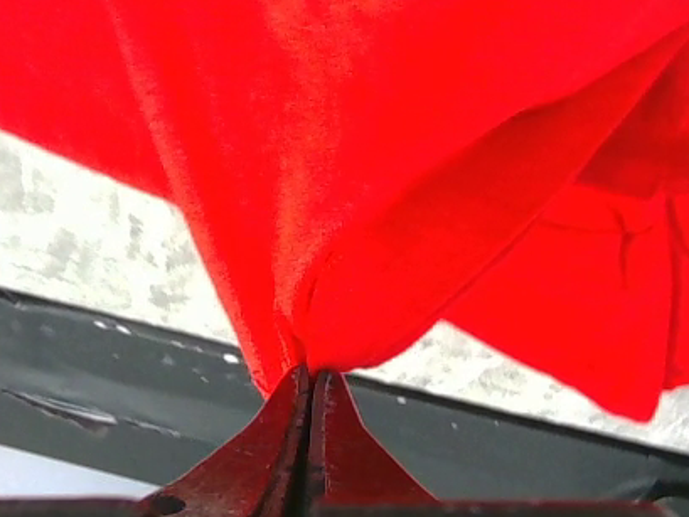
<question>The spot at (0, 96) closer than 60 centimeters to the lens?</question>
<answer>Yes.</answer>
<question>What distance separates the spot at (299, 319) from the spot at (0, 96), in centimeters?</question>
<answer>Roughly 16.2 centimeters.</answer>
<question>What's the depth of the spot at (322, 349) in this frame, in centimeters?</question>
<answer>Estimated at 14.5 centimeters.</answer>
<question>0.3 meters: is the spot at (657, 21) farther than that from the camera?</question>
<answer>No.</answer>
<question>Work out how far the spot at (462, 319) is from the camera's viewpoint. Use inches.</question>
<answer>I'd estimate 9.5 inches.</answer>
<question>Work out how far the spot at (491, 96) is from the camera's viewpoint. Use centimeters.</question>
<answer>16.7 centimeters or so.</answer>
